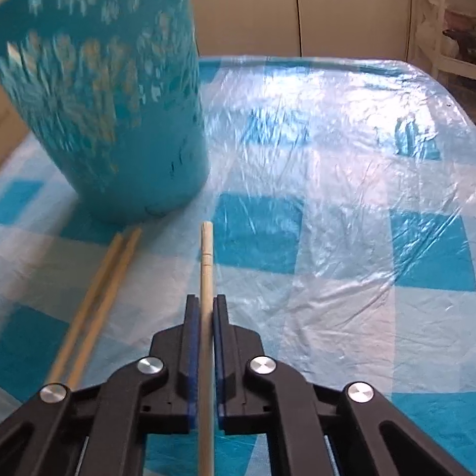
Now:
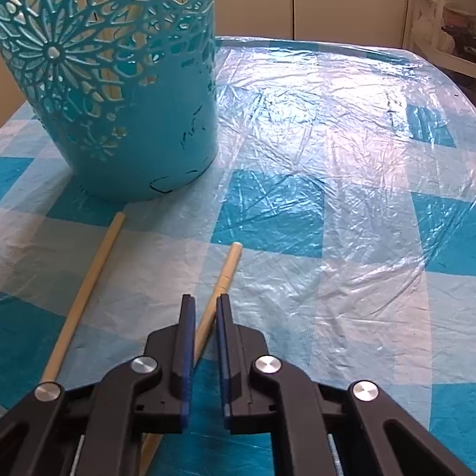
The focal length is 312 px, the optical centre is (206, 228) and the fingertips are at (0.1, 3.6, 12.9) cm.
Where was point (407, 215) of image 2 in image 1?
[381, 231]
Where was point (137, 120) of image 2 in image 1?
[129, 156]
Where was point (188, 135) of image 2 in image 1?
[176, 165]
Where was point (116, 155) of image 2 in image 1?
[113, 186]
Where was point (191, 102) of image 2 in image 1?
[177, 136]
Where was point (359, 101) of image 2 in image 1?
[347, 118]
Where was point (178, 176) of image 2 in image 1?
[169, 201]
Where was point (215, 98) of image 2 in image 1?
[206, 125]
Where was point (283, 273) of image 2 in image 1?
[258, 288]
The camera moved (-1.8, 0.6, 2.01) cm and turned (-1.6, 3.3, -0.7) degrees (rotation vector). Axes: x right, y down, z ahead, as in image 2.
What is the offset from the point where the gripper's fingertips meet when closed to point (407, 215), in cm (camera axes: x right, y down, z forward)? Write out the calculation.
In image 1: (381, 231)
Lens distortion: too large to triangulate
Estimated depth ≈ 14.7 cm
Right of the camera ≈ 11.1 cm
Down from the camera ≈ -0.8 cm
Offset = (right, down, depth) - fingertips = (11.1, -0.8, 14.7) - (0.1, 3.6, 12.9) = (11.0, -4.4, 1.8) cm
Between the fingers? no
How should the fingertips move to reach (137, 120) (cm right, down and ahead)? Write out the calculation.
In image 1: (129, 156)
Lens distortion: small
Corrected for the turn = (129, 156) rotated by (1.6, -3.3, 0.7) degrees = (110, 144)
Shift in x = 110 - 137 = -27 px
Pixels from centre = 110 - 206 = -96 px
Depth = (focal length · move right - pixels from centre · move ahead) / shift = (312 · (-1.8) - (-96) · 2.01) / (-27) = (-561.6 - (-192.96)) / (-27) = -368.64 / (-27) = 13.7 cm
Right of the camera ≈ -3.2 cm
Down from the camera ≈ -5.1 cm
Offset = (right, down, depth) - fingertips = (-3.2, -5.1, 13.7) - (0.1, 3.6, 12.9) = (-3.3, -8.7, 0.8) cm
Between the fingers? no
